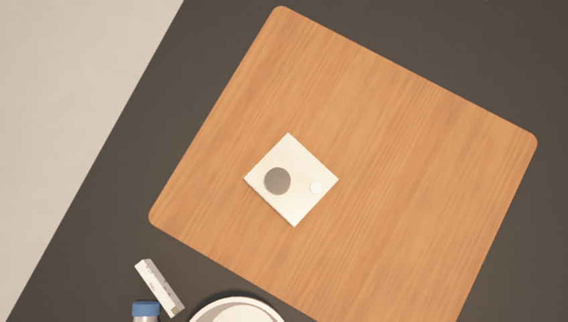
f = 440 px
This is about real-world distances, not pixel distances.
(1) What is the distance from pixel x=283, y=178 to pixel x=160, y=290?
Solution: 0.191 m.
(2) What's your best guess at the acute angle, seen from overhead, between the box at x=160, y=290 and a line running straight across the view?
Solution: 52°.
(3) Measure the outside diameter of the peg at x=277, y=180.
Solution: 0.030 m.
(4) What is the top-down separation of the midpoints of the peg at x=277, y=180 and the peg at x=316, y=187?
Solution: 0.045 m.
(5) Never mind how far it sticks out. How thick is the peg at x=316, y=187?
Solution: 0.014 m.
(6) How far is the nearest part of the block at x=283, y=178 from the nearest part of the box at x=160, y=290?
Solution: 0.150 m.
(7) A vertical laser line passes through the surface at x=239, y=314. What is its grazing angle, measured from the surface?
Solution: 90°.
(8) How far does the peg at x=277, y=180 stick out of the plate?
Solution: 0.022 m.
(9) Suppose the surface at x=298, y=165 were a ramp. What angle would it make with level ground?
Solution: 0°.
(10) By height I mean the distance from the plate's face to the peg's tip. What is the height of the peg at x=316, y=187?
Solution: 0.010 m.
